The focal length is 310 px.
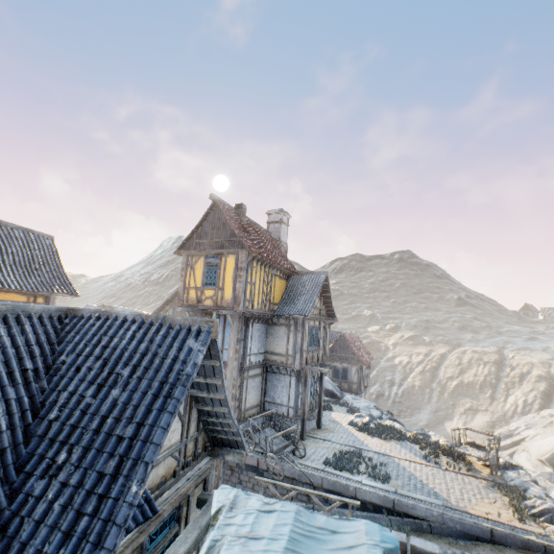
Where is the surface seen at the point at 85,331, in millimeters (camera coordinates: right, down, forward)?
(-3358, 974, 5229)

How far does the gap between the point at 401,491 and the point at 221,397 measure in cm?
1123

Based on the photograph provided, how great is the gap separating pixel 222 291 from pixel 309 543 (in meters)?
11.7

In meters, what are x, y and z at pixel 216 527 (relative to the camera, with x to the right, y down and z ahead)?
(-1.00, 4.10, 4.91)

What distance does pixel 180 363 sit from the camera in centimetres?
451

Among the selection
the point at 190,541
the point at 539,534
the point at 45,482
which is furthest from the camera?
the point at 539,534

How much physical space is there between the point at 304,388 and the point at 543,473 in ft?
105

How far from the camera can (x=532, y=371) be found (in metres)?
53.4

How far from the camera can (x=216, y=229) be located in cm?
1657

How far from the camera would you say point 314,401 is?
795 inches

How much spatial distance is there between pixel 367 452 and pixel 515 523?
659cm

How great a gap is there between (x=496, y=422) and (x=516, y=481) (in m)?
37.9

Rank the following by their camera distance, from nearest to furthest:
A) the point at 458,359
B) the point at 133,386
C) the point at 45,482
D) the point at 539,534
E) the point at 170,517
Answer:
1. the point at 45,482
2. the point at 133,386
3. the point at 170,517
4. the point at 539,534
5. the point at 458,359

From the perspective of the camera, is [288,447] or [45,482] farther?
[288,447]

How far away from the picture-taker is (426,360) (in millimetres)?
63305

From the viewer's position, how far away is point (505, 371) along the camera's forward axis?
5649 cm

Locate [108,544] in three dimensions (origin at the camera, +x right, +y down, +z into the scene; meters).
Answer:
(-1.68, 2.67, 2.95)

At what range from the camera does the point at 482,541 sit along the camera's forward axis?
11.0 m

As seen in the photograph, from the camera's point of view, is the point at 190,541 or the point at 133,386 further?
the point at 190,541

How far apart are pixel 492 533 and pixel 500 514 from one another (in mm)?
1077

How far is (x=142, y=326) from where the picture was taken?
5203 mm

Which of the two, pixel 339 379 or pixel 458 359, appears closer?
pixel 339 379

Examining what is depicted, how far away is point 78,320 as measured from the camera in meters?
5.50
